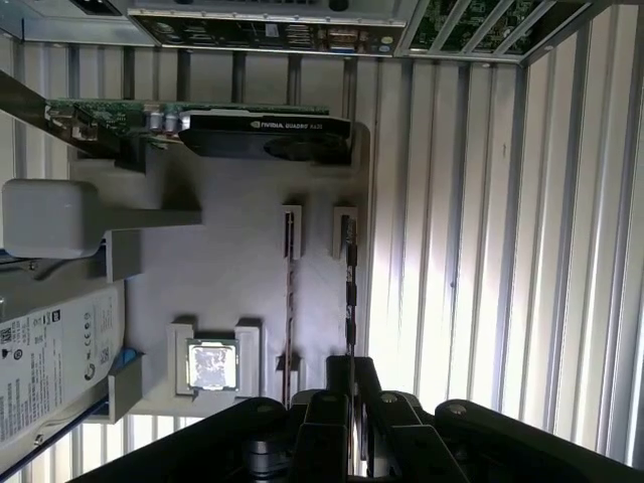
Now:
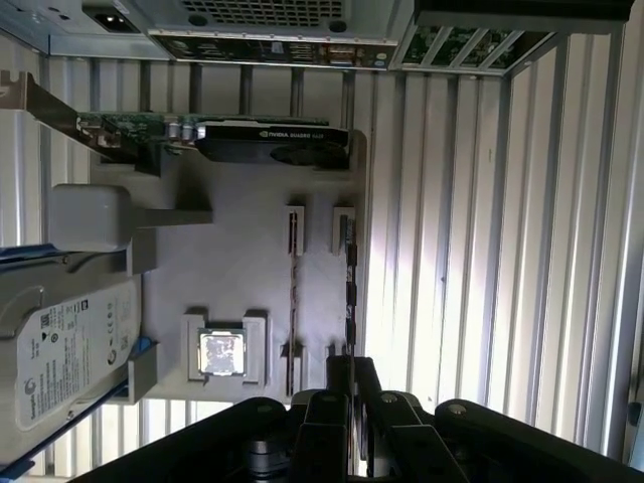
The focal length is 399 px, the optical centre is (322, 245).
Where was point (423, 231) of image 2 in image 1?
[431, 234]
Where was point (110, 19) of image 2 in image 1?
[87, 0]
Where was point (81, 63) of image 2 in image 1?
[58, 50]
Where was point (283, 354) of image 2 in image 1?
[279, 367]
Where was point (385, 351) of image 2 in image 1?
[390, 361]
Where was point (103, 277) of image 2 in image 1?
[78, 284]
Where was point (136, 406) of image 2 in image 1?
[119, 423]
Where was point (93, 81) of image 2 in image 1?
[72, 69]
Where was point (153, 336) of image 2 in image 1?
[138, 347]
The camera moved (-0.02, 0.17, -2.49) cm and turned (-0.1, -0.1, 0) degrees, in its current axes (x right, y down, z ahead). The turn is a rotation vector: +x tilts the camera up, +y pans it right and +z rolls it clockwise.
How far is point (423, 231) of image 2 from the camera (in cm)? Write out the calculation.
Same point in image 1: (431, 234)
Lens distortion: small
Corrected for the turn = (431, 234) rotated by (0.1, 0.1, 0) degrees = (432, 233)
Disparity in x = 432 - 423 = 9 px, too small to triangulate
Depth ≈ 30.6 cm
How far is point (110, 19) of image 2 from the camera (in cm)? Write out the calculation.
Same point in image 1: (87, 0)
Lens distortion: small
Corrected for the turn = (87, 0) rotated by (0.1, 0.1, 0) degrees = (88, -1)
Disparity in x = 88 - 110 = -22 px
Pixels from centre = 88 - 322 = -234 px
Depth = (focal length * move right - pixels from centre * move ahead) / disparity = (399 * (-0.02) - (-234) * (-2.49)) / (-22) = (-7.98 - 582.66) / (-22) = -590.64 / (-22) = 26.8 cm
